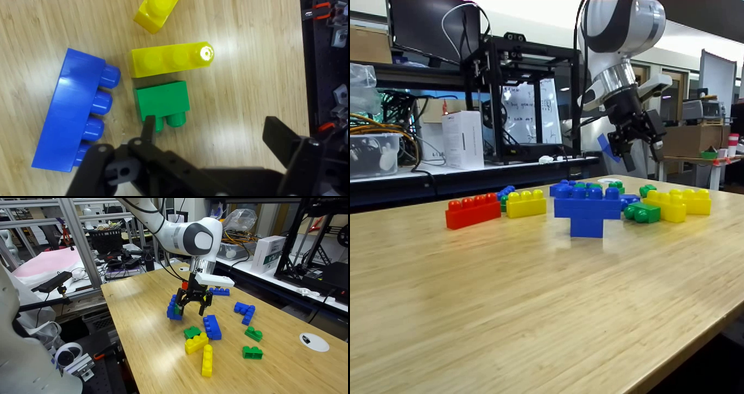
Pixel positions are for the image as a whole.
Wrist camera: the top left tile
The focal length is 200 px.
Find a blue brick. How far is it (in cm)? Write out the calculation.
Location: (71, 108)
Edge pixels: (59, 171), (96, 56)
Size in the image = sqrt((96 - 59)**2 + (171 - 56)**2) = 121 px
Physical size ~ 12.7 cm
Distance from the camera = focal length * physical size / size in the image = 200 * 12.7 / 121 = 21.0 cm
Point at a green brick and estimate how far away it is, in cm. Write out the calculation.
Location: (163, 99)
Edge pixels: (138, 112), (189, 102)
Size in the image = sqrt((189 - 138)**2 + (112 - 102)**2) = 52 px
Physical size ~ 6.3 cm
Distance from the camera = focal length * physical size / size in the image = 200 * 6.3 / 52 = 24.2 cm
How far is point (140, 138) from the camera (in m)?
0.120
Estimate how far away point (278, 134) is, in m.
0.139
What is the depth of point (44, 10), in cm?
21.5
